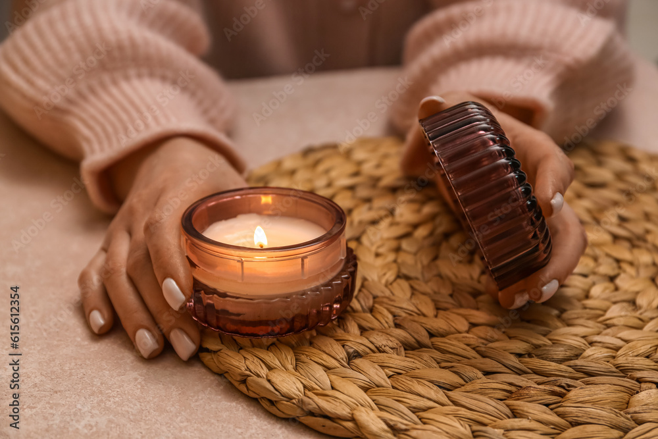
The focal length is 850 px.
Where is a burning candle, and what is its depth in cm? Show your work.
Location: (267, 261)
Opposite edges: (187, 253), (355, 269)
Apparent span = √((355 − 187)² + (269 − 253)²) = 169 px
Actual span ≈ 8.8 cm
Depth = focal length × actual span / apparent span = 850 × 8.8 / 169 = 44.3 cm
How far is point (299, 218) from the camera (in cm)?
49.6
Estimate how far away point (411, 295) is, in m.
0.502
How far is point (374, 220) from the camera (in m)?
0.575
